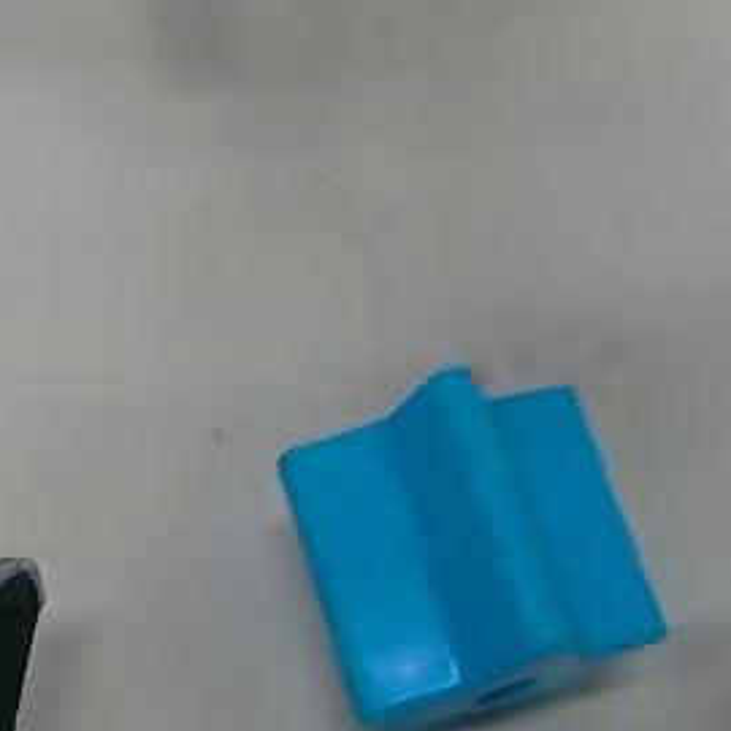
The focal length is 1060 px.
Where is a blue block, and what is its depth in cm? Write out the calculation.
Location: (469, 548)
Edges: (319, 599), (611, 490)
Span in the image = √((611 - 319)² + (599 - 490)²) = 312 px
Actual span ≈ 3.2 cm
Depth = focal length · actual span / span in the image = 1060 · 3.2 / 312 = 10.9 cm
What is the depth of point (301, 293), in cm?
13.7
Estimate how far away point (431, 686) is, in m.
0.100
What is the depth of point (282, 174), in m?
0.145
